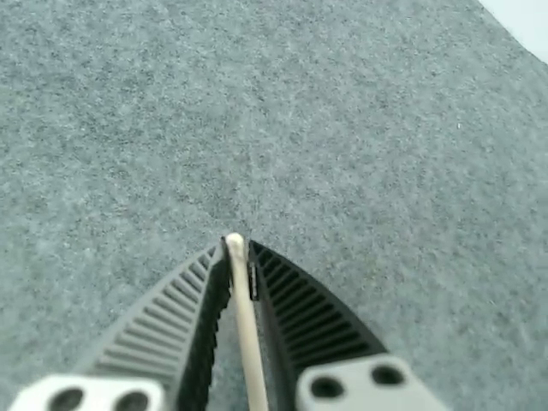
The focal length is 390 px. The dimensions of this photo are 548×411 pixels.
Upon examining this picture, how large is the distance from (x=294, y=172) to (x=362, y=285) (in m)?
0.075

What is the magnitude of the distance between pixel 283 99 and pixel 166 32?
0.082 metres

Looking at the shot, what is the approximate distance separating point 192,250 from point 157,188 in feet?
0.120

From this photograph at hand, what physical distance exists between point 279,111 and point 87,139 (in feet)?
0.362

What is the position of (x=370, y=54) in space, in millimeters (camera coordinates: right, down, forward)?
(73, -113, 288)

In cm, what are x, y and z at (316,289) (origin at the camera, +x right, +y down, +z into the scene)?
(1.2, 2.3, 10.5)

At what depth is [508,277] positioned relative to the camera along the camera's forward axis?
0.247 meters

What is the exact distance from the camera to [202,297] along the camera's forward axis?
0.338ft

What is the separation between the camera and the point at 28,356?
0.154 meters

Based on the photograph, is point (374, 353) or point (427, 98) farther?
point (427, 98)

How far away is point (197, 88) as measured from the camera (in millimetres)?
228

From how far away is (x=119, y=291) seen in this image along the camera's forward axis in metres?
0.174

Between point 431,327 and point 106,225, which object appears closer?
point 106,225

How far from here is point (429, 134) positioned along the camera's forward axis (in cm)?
27.5

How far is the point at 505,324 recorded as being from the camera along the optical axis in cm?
23.2

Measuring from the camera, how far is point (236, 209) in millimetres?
206

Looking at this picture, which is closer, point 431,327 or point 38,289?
point 38,289
